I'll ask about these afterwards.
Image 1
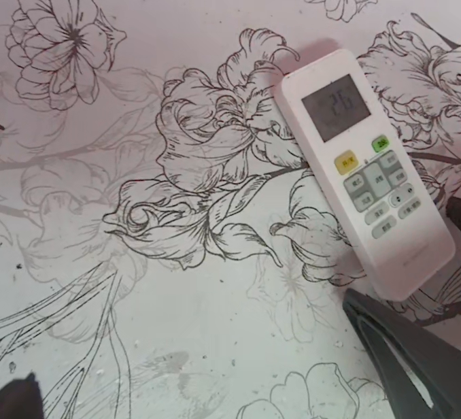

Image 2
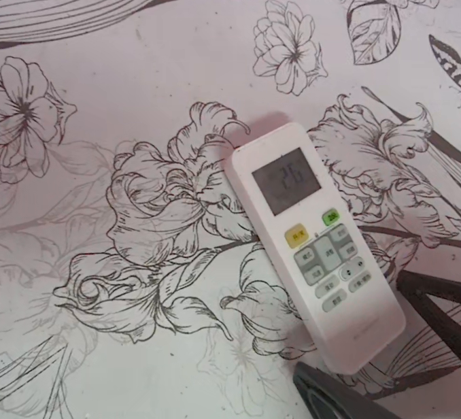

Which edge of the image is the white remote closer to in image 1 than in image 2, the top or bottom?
top
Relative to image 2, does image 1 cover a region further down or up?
down
